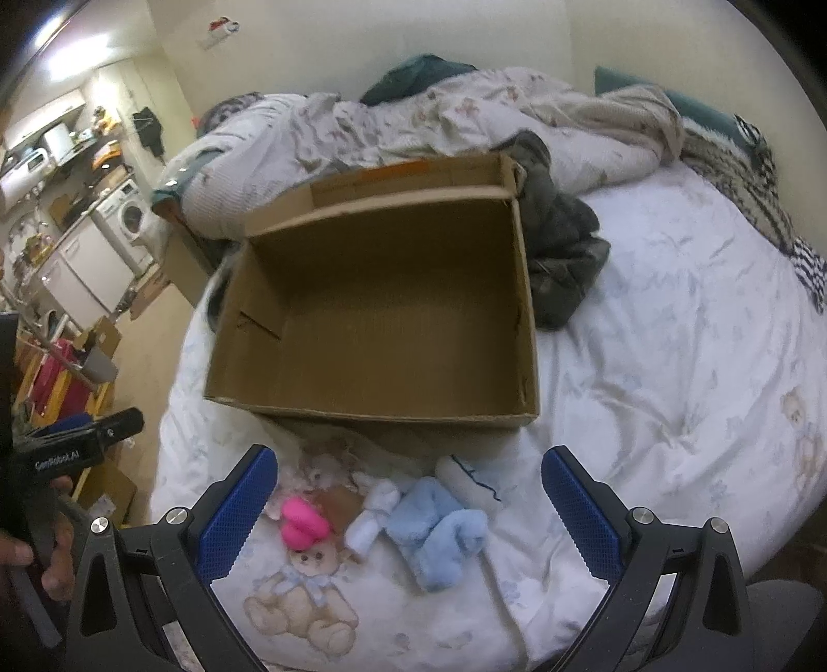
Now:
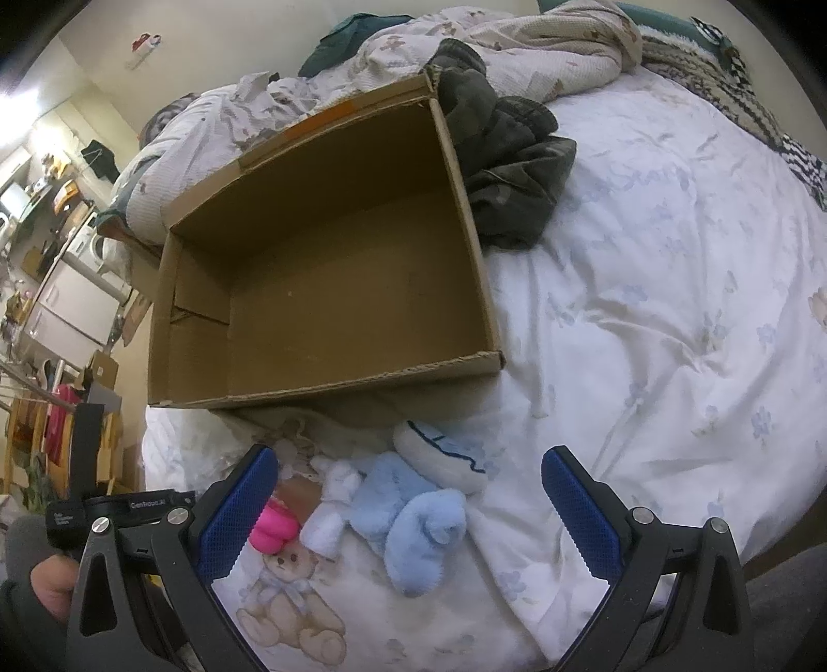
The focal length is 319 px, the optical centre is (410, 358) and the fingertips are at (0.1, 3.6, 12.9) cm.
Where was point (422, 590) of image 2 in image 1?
[448, 585]
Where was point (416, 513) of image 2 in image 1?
[453, 523]
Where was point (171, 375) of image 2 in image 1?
[226, 374]
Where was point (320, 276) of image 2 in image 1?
[379, 320]
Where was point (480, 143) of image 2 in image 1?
[535, 235]
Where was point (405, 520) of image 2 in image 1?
[444, 528]
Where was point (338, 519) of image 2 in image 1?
[375, 526]
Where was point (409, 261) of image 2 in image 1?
[461, 326]
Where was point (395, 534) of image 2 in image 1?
[434, 539]
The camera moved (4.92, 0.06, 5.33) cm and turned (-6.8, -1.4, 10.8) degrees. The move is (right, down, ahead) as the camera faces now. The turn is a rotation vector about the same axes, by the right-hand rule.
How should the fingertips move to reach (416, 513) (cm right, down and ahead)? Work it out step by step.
Match in image 1: (453, 523)
Lens distortion: too large to triangulate
Depth by eye: about 15.1 cm
Right of the camera: about 0.3 cm
Down from the camera: about 8.0 cm
From the fingertips = (right, down, depth) - fingertips = (0.3, 8.0, 15.1) - (0.1, 3.6, 12.9) = (0.2, 4.4, 2.2) cm
Between the fingers? no
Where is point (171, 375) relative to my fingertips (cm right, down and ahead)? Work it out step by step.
Match in image 1: (226, 374)
Lens distortion: too large to triangulate
Depth by eye: about 23.5 cm
Right of the camera: about -22.3 cm
Down from the camera: about 1.6 cm
From the fingertips = (right, down, depth) - fingertips = (-22.3, 1.6, 23.5) - (0.1, 3.6, 12.9) = (-22.4, -2.0, 10.6) cm
Between the fingers? no
